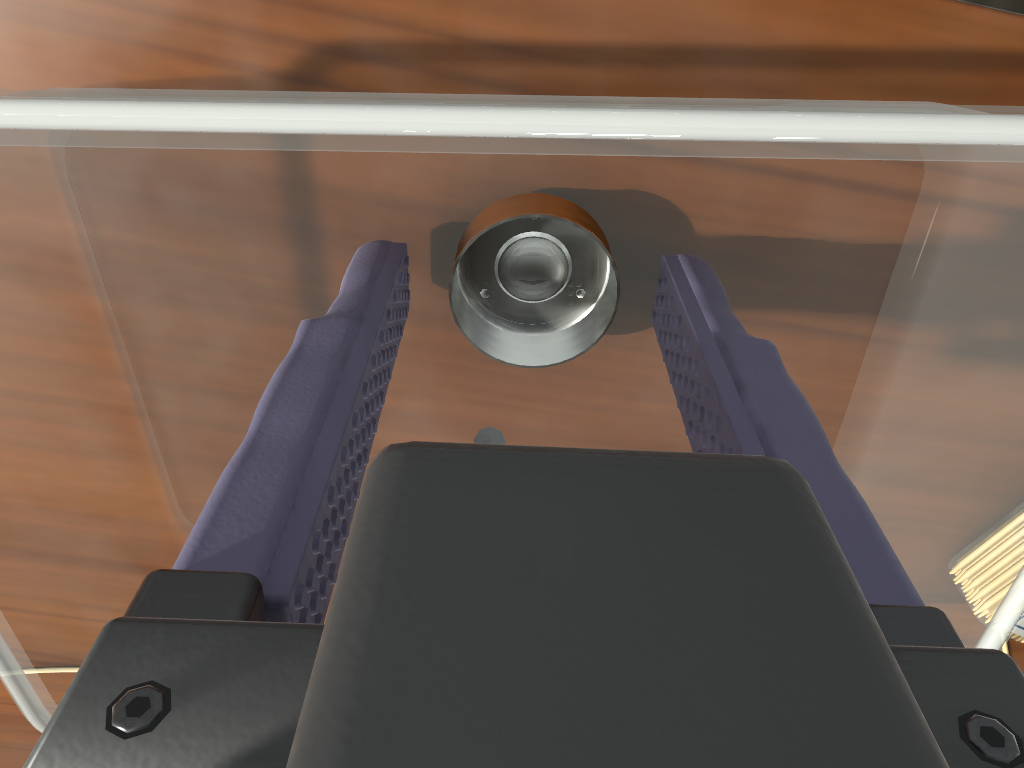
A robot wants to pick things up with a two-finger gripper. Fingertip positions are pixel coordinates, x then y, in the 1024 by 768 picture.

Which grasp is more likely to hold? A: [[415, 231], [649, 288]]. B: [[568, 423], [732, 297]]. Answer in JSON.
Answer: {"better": "A", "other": "misses"}

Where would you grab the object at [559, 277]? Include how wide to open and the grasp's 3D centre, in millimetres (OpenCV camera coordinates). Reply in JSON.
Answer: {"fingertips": [[405, 273], [661, 262]], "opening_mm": 61, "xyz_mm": [5, -28, 173]}

